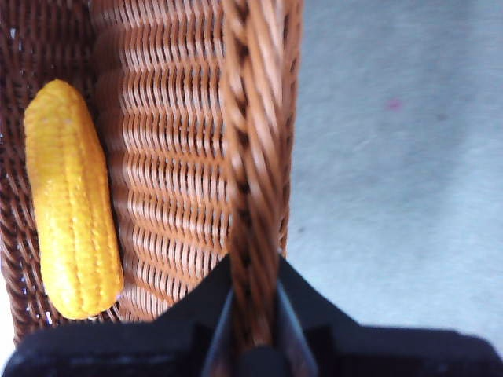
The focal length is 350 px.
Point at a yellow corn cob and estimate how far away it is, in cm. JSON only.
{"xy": [81, 269], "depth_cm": 19.4}
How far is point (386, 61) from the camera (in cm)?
29.6
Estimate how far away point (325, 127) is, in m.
0.315
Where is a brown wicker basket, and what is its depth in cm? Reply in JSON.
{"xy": [201, 186], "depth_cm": 17.2}
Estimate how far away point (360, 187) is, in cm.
31.2
